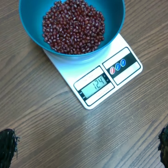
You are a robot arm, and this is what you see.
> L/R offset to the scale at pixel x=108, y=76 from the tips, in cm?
3.8cm to the right or so.
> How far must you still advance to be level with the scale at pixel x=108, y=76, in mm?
214mm more.
